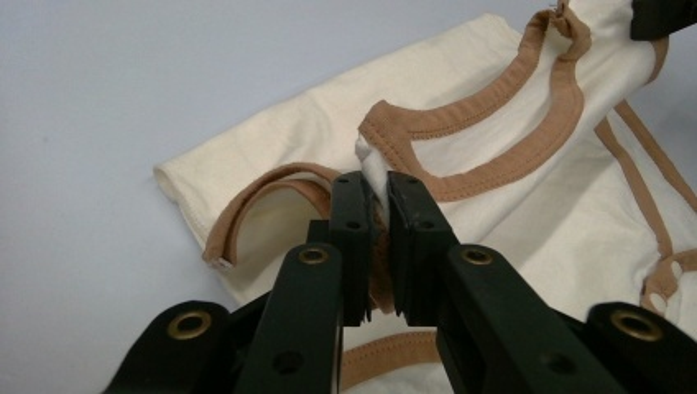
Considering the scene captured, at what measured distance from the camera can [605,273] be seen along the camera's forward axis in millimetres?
174

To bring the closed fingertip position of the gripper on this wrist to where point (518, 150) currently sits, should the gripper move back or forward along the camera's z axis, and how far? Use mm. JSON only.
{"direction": "forward", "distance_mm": 34}

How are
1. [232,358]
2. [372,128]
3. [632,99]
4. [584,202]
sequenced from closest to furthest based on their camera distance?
[232,358]
[372,128]
[584,202]
[632,99]

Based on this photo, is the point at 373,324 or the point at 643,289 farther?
the point at 643,289

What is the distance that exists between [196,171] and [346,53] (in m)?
0.131

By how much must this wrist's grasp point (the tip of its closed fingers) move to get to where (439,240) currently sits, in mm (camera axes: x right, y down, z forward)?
(11, 2, -34)

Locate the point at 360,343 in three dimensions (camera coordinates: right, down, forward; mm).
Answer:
(5, 58, 140)

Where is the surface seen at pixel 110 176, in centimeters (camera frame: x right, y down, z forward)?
(-11.1, -1.0, 16.6)

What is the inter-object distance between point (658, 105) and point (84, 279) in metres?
0.372

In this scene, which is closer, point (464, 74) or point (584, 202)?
point (584, 202)

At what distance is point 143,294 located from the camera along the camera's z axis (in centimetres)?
14.0

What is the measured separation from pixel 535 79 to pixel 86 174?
216mm

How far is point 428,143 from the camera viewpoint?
0.135 metres

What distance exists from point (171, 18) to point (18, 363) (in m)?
0.210

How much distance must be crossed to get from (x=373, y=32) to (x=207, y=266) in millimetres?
202

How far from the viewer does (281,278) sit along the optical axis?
6.7 centimetres

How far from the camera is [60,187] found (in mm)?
159

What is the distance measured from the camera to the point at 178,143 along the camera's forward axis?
0.597 feet

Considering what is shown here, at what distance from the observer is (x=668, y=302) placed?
0.168 metres

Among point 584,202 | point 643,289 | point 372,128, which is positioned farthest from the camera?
point 584,202

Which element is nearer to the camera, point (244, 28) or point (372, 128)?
point (372, 128)

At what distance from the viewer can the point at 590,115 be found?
0.166m

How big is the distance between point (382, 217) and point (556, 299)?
0.381ft

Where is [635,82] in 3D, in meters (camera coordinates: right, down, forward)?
(0.144, -0.058, 0.177)

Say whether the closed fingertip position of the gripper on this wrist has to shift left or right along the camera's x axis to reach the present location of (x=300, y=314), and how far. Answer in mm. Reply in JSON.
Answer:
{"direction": "left", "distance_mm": 18}

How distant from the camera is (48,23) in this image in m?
0.216

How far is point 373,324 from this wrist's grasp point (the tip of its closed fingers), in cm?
5.5
